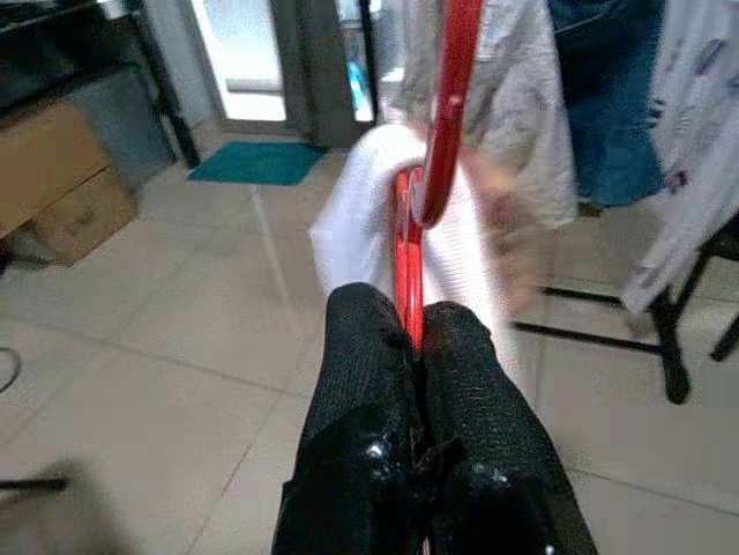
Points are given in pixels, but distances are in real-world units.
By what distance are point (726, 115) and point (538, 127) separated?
251mm

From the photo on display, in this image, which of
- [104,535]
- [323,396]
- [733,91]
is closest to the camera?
[323,396]

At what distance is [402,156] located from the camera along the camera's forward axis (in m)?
0.11

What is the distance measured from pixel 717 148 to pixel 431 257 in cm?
76.0

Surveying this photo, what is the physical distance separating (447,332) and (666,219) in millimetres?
852

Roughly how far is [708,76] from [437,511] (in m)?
0.82

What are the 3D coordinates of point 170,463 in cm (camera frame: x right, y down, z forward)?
(-38.0, 37.0, 89.5)

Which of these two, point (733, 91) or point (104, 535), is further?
point (104, 535)

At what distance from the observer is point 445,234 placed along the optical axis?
120 mm

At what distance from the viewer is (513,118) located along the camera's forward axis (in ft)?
2.30

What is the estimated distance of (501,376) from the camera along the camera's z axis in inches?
2.76

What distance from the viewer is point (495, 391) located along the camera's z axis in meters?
0.07

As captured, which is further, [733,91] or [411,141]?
[733,91]

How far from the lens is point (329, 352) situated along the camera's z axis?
0.252ft

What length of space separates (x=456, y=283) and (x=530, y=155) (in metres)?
0.68

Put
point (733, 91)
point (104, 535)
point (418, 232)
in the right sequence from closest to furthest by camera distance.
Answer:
point (418, 232)
point (733, 91)
point (104, 535)

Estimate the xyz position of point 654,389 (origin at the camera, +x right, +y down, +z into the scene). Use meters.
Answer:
(0.544, 0.225, 0.880)

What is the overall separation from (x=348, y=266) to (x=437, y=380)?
0.197 feet

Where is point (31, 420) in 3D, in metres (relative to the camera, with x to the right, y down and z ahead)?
(-0.729, 0.325, 1.011)

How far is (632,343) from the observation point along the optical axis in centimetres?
95.0

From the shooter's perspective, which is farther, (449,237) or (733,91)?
(733,91)

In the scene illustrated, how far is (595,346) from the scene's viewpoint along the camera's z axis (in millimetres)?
962

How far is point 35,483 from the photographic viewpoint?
86.4 cm
